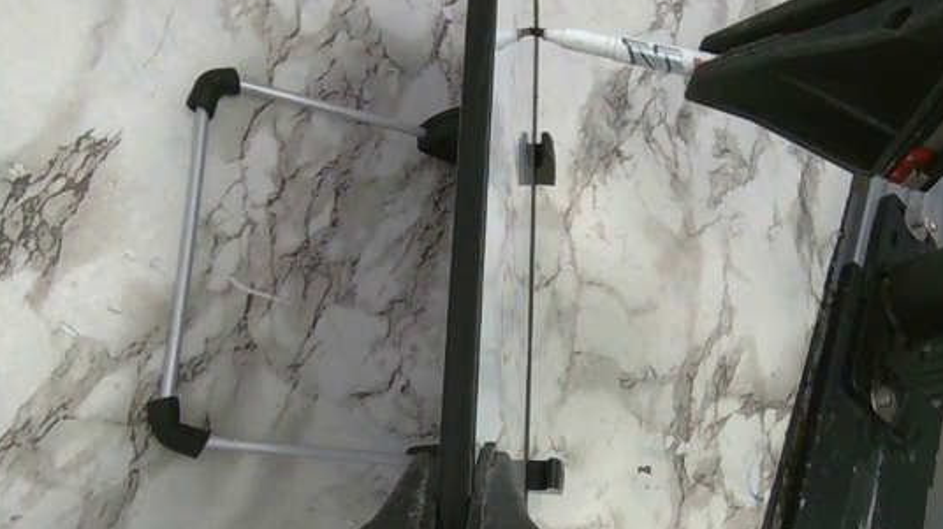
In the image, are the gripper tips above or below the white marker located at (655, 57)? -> In the image, the gripper tips are below the white marker located at (655, 57).
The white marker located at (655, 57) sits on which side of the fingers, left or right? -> The white marker located at (655, 57)? right.
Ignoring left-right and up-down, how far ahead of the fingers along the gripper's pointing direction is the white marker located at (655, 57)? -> Approx. 207 millimetres.
